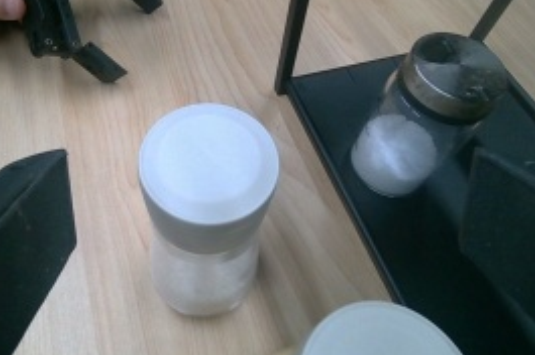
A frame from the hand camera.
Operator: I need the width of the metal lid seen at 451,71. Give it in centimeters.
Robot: 5.1 centimeters
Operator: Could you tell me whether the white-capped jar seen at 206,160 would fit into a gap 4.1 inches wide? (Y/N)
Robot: Y
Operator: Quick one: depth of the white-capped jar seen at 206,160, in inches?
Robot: 6.7 inches
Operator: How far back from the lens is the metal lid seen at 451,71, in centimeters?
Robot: 23.4 centimeters
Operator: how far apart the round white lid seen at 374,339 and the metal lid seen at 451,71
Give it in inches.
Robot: 6.2 inches
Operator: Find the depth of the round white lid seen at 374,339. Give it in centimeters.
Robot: 13.6 centimeters
